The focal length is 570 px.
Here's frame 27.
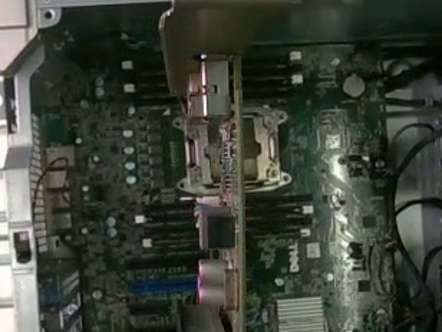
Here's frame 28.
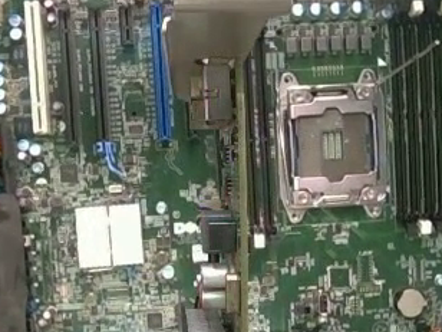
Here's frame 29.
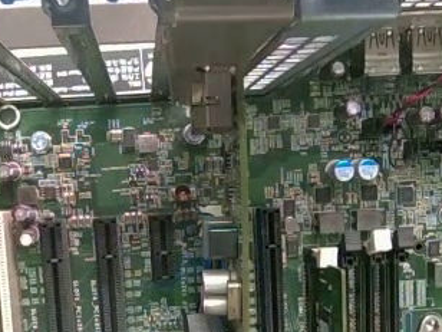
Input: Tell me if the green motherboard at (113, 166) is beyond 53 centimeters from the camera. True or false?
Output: False.
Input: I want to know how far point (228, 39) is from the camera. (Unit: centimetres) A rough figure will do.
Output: 12 centimeters.
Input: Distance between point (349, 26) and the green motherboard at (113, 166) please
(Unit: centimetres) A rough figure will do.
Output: 12 centimeters.
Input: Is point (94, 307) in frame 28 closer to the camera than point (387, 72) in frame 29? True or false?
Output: False.
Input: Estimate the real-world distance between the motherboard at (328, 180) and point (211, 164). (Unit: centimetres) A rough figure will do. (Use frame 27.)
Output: 11 centimeters.
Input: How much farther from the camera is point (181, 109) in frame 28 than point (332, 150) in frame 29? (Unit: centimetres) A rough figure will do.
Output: 17 centimeters.
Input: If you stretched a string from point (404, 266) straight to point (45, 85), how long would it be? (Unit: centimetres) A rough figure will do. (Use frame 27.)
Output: 35 centimeters.
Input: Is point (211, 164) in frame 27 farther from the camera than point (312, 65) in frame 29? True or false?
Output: True.
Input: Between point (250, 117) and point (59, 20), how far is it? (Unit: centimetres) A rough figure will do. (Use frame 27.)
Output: 21 centimeters.
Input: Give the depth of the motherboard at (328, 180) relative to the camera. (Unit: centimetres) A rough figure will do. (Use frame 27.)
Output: 52 centimeters.
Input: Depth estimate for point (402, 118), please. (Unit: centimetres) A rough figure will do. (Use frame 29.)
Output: 23 centimeters.
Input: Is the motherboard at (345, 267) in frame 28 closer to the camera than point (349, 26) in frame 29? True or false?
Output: False.
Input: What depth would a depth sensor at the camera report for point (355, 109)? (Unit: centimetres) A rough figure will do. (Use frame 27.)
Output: 53 centimeters.
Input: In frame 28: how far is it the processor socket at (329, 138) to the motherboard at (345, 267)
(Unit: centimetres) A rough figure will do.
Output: 9 centimeters.
